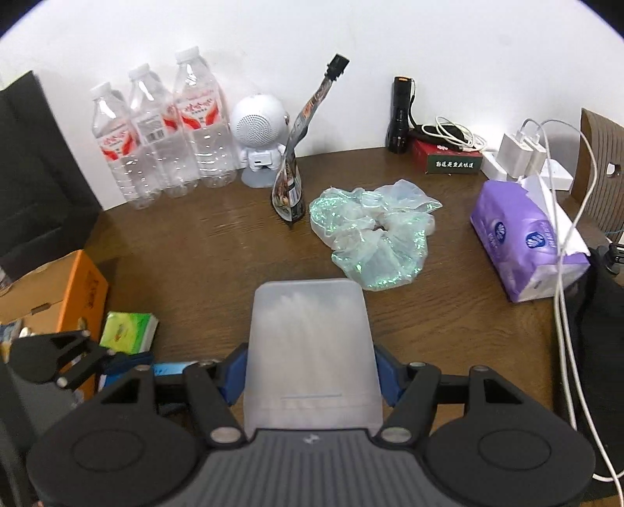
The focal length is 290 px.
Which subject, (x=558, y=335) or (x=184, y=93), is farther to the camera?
(x=184, y=93)

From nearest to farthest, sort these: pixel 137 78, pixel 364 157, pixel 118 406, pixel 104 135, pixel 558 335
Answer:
pixel 118 406, pixel 558 335, pixel 137 78, pixel 104 135, pixel 364 157

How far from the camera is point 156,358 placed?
25.3cm

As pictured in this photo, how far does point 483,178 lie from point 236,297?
415mm

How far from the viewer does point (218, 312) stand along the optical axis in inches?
11.04

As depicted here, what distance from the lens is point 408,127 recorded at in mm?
417

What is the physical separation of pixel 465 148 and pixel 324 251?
0.302 metres

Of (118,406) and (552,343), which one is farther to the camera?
(552,343)

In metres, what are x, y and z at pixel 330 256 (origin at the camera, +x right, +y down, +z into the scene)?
(0.018, -0.026, 0.314)

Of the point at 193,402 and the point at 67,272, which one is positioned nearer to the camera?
the point at 193,402

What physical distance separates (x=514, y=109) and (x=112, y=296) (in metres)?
0.748

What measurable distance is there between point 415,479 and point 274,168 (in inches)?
16.79

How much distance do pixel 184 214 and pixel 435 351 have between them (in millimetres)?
370

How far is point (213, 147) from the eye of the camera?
383 millimetres

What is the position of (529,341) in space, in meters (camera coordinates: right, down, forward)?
(0.221, 0.062, 0.232)

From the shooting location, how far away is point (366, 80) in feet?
1.184

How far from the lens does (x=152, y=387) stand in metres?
0.071

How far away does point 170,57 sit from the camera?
10.73 inches

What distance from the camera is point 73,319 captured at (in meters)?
0.223

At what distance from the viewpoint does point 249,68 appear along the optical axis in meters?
0.318

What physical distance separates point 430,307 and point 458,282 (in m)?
0.049

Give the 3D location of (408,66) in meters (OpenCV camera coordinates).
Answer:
(0.146, -0.330, 0.340)

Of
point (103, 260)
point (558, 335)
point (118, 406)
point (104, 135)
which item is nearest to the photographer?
point (118, 406)
